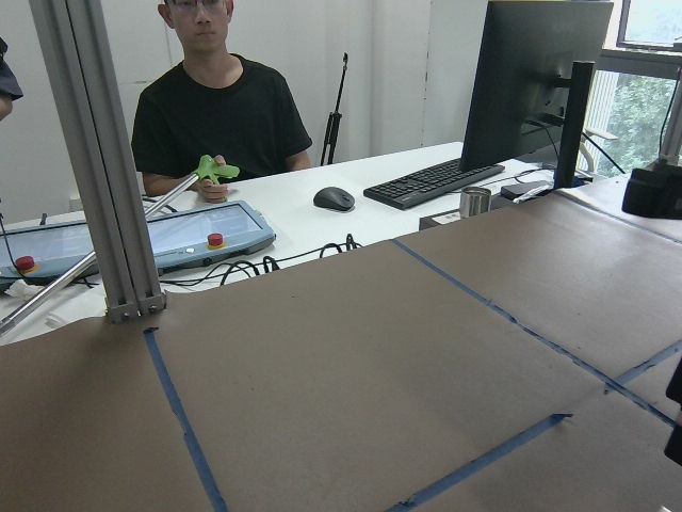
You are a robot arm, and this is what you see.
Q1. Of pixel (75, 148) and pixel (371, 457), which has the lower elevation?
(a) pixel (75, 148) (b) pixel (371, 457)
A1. (b)

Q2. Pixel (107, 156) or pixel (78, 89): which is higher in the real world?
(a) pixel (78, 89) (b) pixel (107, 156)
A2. (a)

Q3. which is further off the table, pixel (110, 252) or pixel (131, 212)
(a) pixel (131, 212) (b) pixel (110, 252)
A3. (a)

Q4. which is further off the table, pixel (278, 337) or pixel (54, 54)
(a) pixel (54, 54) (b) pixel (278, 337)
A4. (a)

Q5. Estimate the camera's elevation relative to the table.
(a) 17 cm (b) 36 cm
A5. (b)

